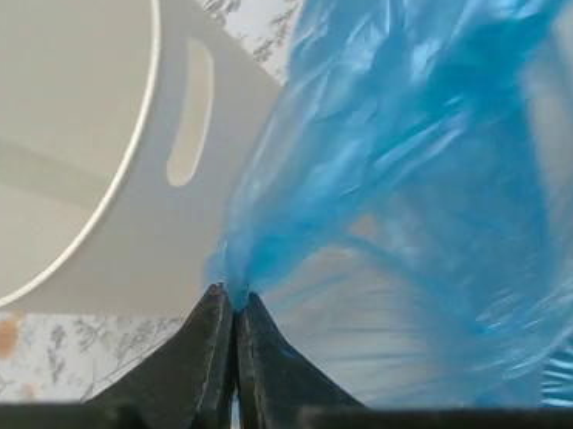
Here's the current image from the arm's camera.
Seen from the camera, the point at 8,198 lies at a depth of 36 centimetres.
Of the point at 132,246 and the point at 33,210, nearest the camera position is the point at 132,246.
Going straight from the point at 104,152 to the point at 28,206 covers 7 centimetres.
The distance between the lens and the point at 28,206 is 37 centimetres.
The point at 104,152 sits 42 centimetres from the camera.
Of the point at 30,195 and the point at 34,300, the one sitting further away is the point at 30,195.
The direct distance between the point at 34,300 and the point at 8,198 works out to 16 centimetres.
